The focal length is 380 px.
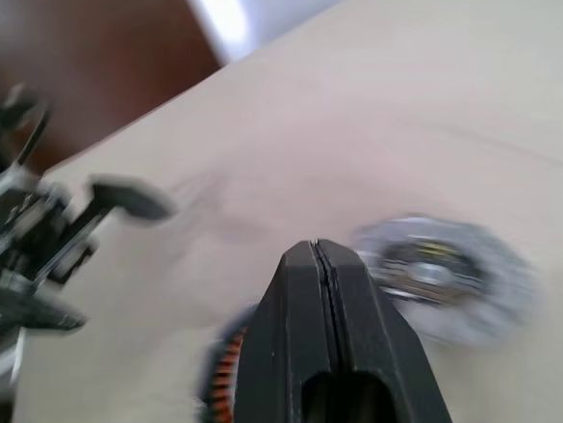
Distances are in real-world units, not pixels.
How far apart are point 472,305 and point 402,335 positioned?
129mm

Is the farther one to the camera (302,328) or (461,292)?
(461,292)

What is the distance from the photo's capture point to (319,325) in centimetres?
6.3

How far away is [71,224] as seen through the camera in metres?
0.247

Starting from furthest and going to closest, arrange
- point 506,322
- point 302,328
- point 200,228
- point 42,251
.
point 200,228 → point 42,251 → point 506,322 → point 302,328

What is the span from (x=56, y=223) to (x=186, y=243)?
10.9 centimetres

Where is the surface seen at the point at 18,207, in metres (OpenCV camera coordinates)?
(-0.155, -0.002, 0.223)

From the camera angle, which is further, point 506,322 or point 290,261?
point 506,322

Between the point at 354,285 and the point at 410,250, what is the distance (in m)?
0.143

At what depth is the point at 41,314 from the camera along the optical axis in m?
0.196

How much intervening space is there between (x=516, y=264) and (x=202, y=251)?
0.221 metres

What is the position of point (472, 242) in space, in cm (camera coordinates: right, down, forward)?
(10.0, 1.6, 19.9)

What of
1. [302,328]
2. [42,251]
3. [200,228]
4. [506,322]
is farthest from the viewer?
[200,228]

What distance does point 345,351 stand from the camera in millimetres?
60

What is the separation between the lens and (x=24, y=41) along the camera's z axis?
90.6cm

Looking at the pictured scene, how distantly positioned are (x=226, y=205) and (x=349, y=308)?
29.0 cm

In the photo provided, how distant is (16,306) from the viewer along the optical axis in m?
0.197

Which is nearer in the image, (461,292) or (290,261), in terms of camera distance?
(290,261)

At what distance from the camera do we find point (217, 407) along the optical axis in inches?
7.53

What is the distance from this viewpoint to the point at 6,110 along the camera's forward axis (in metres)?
0.230

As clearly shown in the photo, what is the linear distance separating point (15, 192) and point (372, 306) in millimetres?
235

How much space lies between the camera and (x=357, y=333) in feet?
0.204

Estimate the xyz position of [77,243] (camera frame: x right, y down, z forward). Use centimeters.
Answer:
(-13.3, 2.1, 24.6)
